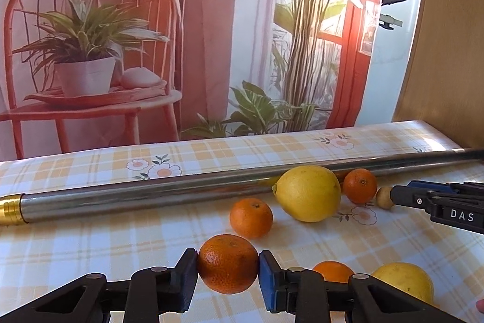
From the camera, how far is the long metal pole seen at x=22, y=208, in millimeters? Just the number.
238
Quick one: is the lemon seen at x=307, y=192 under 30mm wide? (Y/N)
N
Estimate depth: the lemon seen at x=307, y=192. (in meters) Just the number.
0.255
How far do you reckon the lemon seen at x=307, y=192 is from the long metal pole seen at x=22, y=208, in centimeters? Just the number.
27.1
